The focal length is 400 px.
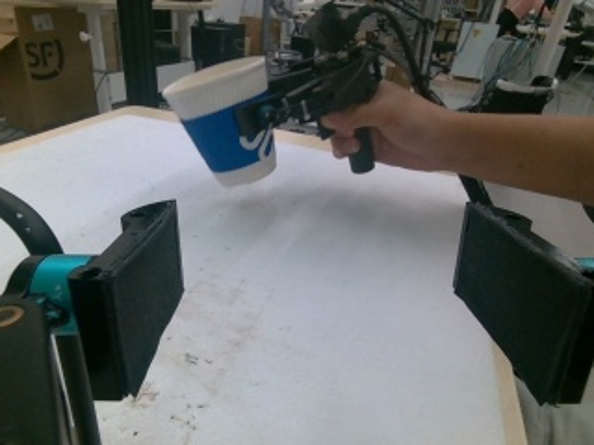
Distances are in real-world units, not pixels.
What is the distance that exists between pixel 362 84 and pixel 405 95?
0.046 m

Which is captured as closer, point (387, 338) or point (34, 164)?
point (387, 338)

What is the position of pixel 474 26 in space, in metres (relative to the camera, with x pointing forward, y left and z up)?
(4.907, -2.144, 2.375)

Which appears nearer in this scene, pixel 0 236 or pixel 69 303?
pixel 69 303

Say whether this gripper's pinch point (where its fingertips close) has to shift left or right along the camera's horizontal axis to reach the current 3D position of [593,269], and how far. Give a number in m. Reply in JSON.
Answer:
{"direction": "right", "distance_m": 0.045}

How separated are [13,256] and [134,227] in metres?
0.264

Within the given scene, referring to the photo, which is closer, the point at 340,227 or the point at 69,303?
the point at 69,303

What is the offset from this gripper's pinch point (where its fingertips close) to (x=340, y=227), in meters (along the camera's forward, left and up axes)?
(0.260, -0.034, 0.002)

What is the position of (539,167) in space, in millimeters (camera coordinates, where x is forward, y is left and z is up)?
(338, -200, 45)

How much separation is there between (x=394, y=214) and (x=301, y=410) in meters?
0.252

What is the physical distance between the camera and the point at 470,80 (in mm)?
5253

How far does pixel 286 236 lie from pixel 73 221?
183 millimetres

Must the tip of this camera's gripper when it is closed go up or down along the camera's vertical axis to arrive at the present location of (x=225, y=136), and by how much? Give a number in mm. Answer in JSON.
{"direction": "up", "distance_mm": 78}

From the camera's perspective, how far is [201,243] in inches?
12.74

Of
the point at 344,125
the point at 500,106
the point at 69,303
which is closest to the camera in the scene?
the point at 69,303

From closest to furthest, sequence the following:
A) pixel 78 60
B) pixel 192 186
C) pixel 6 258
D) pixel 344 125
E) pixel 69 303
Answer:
pixel 69 303, pixel 6 258, pixel 344 125, pixel 192 186, pixel 78 60

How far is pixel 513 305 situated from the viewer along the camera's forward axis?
84mm

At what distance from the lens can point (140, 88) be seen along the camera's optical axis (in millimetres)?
1346

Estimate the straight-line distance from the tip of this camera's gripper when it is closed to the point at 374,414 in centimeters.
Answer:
13.0

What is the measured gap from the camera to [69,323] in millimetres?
70

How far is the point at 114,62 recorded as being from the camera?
83.81 inches

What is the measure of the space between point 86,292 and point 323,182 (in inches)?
16.00

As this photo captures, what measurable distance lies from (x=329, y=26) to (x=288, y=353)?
243 millimetres

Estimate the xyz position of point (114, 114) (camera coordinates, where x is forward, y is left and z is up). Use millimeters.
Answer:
(642, 299, 178)

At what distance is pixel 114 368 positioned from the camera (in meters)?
0.070

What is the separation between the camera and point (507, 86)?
8.344 ft

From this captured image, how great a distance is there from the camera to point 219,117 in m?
0.322
